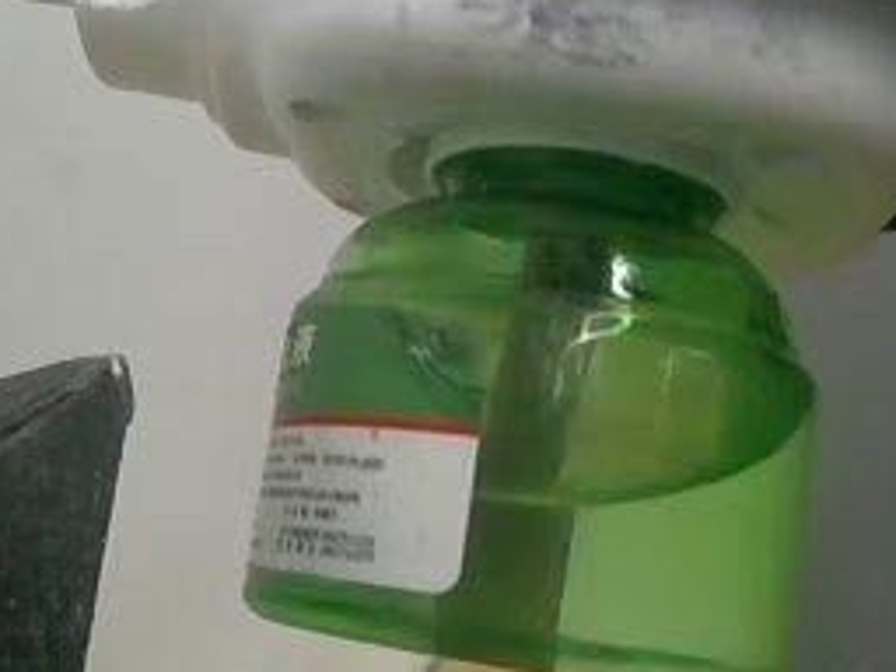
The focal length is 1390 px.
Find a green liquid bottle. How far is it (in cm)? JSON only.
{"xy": [540, 446], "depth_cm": 9.3}
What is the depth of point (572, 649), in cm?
9.3
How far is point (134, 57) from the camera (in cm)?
10.4
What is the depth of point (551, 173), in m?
0.10
